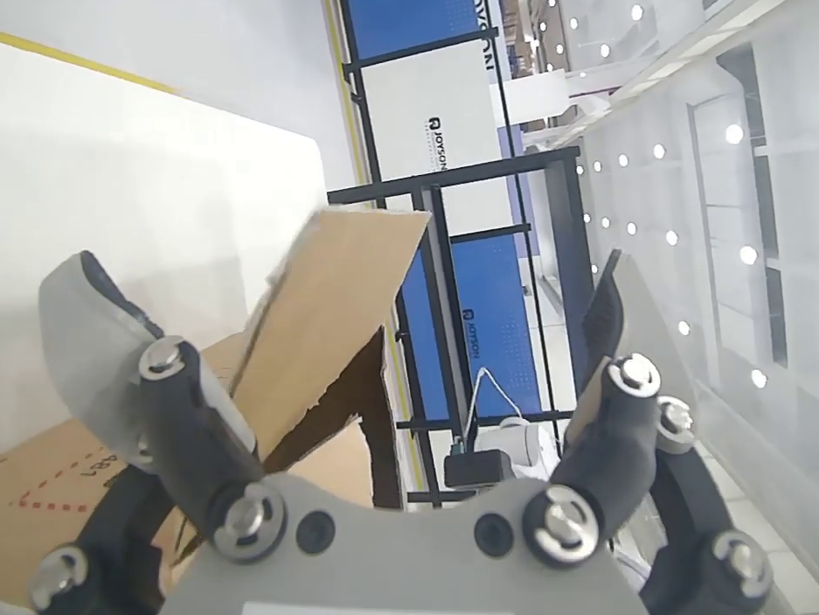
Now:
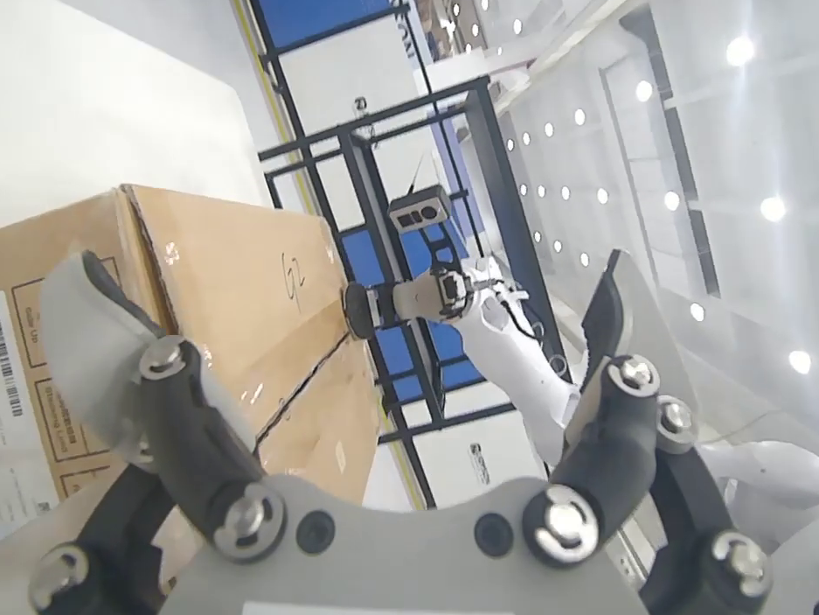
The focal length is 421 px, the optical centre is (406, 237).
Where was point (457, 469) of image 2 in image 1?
hidden
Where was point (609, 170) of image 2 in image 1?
[683, 212]
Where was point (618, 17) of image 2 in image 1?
[715, 53]
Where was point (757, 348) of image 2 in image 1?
out of view
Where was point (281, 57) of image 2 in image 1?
[364, 69]
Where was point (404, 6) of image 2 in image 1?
[492, 30]
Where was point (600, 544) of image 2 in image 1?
on the gripper
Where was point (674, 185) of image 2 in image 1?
[753, 239]
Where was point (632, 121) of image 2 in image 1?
[716, 164]
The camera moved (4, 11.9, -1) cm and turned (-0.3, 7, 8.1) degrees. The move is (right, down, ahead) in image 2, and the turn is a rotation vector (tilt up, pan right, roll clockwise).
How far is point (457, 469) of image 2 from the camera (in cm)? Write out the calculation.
Same point in image 1: hidden, so can't triangulate
Depth by eye ~ 299.2 cm
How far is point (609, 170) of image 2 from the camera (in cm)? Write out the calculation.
Same point in image 1: (683, 212)
Lens distortion: small
Corrected for the turn = (683, 212) rotated by (0.3, -7, -8.1) degrees = (609, 179)
Shift in y = 179 - 170 = 9 px, too small to triangulate
Depth by eye ~ 547.3 cm
